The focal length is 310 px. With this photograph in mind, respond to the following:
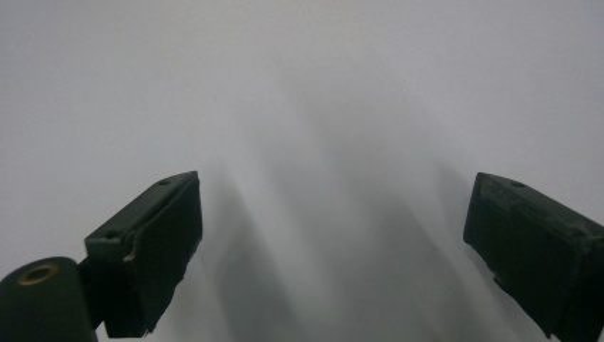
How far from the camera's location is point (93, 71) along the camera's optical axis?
14.9cm

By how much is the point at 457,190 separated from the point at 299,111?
7.2cm

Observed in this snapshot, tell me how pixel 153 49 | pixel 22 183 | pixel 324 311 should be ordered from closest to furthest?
pixel 324 311 < pixel 22 183 < pixel 153 49

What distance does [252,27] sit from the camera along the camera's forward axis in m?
0.16

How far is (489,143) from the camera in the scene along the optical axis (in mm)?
129

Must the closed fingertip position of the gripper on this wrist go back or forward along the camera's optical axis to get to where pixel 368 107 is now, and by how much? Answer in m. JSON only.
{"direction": "forward", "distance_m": 0.025}

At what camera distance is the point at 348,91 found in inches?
5.55

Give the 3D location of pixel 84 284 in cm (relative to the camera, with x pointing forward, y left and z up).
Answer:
(6.1, 4.3, -2.2)

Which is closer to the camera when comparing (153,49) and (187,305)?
(187,305)

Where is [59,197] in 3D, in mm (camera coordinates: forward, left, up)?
(123, 97, -11)

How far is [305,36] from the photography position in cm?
15.6

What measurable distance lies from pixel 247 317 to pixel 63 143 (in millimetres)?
109

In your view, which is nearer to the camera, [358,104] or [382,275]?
[382,275]

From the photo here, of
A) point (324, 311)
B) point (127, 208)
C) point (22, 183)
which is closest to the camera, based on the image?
point (127, 208)

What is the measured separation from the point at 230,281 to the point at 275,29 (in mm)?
122

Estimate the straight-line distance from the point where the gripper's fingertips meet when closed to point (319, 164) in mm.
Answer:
17

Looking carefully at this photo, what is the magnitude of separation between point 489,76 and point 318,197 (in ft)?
0.33

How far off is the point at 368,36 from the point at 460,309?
0.13 m

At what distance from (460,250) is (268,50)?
12.2 centimetres

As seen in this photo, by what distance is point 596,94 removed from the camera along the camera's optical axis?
13.8 cm

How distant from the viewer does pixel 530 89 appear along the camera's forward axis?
14.0cm

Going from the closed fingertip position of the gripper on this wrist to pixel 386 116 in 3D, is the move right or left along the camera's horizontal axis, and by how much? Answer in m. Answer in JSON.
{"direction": "right", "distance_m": 0.028}

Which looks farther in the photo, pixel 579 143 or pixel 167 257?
pixel 579 143

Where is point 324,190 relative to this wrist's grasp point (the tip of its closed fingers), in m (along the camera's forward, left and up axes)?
(0.010, 0.000, -0.001)

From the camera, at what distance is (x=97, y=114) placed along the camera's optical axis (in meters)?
0.14

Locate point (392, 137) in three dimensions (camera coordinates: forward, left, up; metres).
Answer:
(0.131, -0.038, 0.014)

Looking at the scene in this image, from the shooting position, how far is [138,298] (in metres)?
0.06
